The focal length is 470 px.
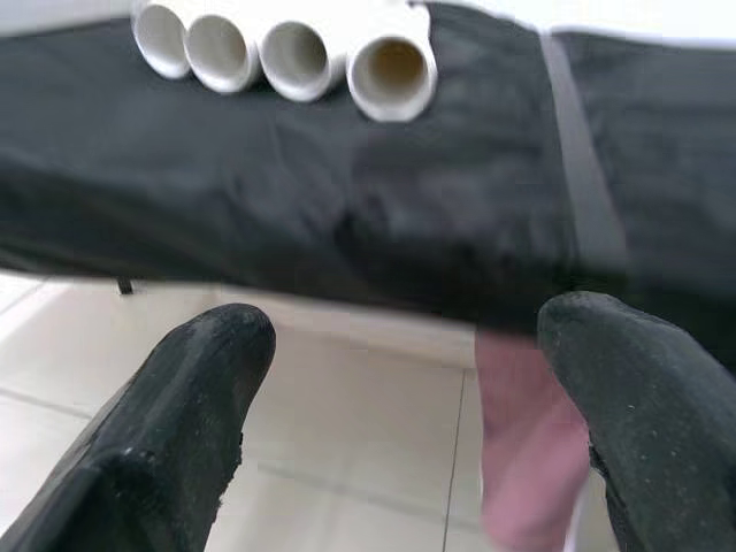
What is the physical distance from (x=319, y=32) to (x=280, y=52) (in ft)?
0.110

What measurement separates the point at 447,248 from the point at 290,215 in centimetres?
8.1

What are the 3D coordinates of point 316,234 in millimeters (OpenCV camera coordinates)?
(-26, -18, 232)

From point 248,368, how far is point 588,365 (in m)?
0.063

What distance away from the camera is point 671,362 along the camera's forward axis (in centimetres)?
6.6

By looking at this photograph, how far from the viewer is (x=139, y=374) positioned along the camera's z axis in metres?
0.070

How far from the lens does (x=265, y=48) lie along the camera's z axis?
31.1 cm

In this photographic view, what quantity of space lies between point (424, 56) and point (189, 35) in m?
0.160

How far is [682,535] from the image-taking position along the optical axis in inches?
2.45

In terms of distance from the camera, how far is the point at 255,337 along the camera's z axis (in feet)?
0.301

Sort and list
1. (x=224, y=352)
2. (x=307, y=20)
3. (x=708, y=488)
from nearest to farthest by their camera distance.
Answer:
(x=708, y=488) → (x=224, y=352) → (x=307, y=20)

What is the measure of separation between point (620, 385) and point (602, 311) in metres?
0.014

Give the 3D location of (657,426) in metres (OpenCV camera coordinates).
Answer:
(0.041, 0.022, 0.066)

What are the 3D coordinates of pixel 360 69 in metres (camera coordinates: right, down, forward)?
(-0.005, -0.126, 0.292)

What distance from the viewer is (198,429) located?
67 millimetres

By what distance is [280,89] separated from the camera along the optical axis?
318mm

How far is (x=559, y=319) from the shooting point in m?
0.094

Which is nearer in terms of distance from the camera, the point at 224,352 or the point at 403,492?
the point at 224,352

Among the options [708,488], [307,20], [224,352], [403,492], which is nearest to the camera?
[708,488]

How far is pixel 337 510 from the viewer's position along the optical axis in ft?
2.785

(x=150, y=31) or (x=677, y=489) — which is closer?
(x=677, y=489)

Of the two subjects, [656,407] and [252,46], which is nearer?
[656,407]

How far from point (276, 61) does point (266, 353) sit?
274 millimetres
